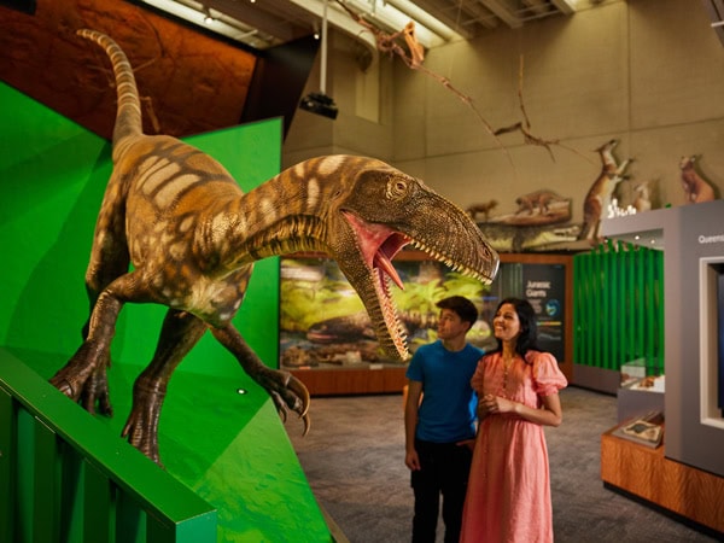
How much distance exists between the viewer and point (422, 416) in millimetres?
3002

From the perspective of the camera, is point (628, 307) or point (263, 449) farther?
point (628, 307)

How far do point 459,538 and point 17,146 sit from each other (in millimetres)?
2624

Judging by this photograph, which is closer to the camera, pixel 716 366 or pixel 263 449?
pixel 263 449

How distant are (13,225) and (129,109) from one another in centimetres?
64

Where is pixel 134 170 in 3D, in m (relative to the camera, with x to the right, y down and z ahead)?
(-0.66, -0.29, 1.73)

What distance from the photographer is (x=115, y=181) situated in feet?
5.90

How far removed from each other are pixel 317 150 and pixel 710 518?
996 cm

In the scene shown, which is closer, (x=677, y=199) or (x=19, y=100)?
(x=19, y=100)

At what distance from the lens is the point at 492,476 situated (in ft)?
8.93

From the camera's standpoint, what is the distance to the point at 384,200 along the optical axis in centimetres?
105

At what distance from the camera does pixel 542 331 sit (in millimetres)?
10656

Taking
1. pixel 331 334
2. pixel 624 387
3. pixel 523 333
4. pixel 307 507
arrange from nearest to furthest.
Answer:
pixel 307 507
pixel 523 333
pixel 624 387
pixel 331 334

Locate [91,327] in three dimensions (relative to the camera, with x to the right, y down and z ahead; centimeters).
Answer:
(-67, 14, 147)

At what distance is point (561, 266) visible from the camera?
1084 centimetres

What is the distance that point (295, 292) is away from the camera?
357 inches

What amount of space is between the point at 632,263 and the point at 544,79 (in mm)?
4097

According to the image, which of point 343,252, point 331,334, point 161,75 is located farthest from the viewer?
point 331,334

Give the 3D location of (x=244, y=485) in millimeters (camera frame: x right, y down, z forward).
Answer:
(-398, 724, 2010)

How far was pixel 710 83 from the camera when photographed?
9.65 metres

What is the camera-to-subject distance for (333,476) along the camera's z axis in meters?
5.19

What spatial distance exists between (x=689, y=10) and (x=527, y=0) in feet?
9.04

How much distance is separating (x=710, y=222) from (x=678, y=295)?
1.93 ft
